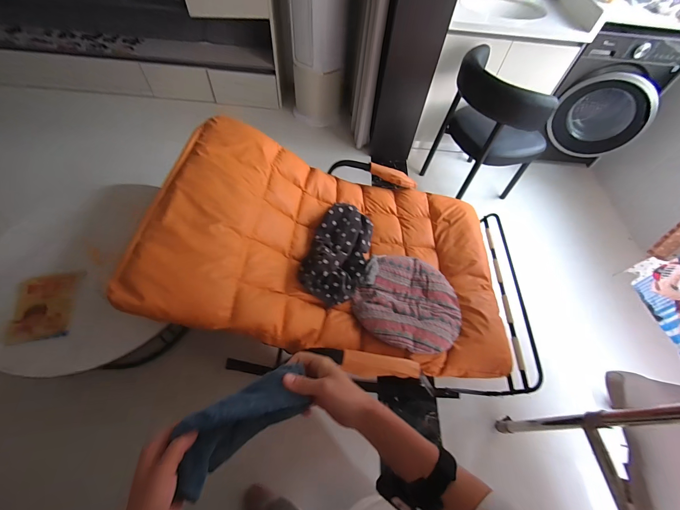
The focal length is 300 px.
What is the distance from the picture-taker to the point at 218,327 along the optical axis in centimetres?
87.0

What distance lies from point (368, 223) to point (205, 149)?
68.6 centimetres

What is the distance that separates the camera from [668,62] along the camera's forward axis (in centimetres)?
169.8

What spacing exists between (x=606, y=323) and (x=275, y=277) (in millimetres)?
1542

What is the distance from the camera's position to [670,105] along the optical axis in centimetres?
171.8

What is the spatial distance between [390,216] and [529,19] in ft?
4.674

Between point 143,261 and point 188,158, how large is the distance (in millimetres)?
439

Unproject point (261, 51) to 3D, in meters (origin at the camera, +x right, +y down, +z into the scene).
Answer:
(-0.566, -1.465, 2.143)

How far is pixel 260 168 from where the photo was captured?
3.805ft

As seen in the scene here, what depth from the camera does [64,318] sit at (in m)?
0.982

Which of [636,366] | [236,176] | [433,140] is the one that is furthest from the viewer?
[433,140]

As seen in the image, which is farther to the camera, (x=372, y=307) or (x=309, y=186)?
(x=309, y=186)

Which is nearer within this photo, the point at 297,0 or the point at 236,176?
the point at 236,176

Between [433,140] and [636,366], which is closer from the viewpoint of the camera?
[636,366]

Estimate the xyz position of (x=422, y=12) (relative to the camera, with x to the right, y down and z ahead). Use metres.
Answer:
(0.404, -1.182, 1.450)

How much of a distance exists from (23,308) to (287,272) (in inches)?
32.75

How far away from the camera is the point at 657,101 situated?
168.7 centimetres

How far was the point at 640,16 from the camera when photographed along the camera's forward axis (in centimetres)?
151.6

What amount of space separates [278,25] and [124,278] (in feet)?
6.738

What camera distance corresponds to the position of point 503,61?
1.704m

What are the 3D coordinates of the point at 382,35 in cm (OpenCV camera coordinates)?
(22.7, -116.2, 157.4)

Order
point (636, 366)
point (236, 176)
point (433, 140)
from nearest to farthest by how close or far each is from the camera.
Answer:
point (236, 176) → point (636, 366) → point (433, 140)

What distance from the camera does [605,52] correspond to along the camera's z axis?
64.19 inches
